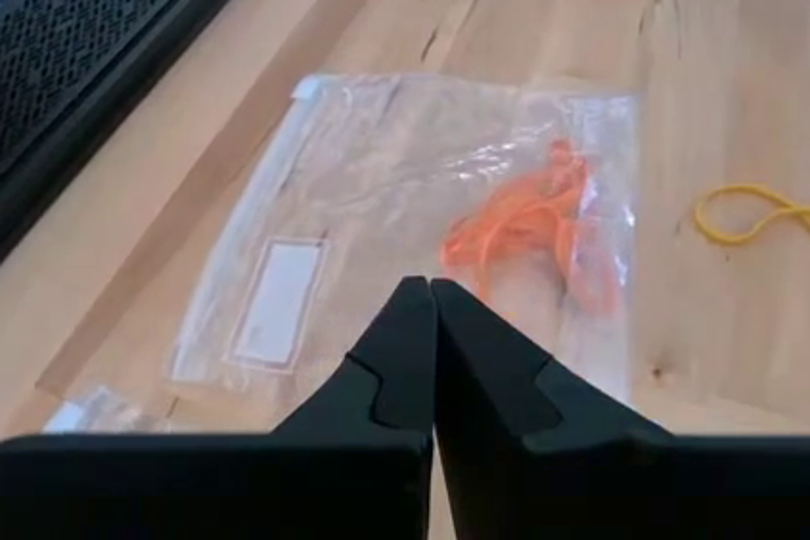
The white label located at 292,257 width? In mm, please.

21

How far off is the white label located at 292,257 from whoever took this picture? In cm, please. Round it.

24

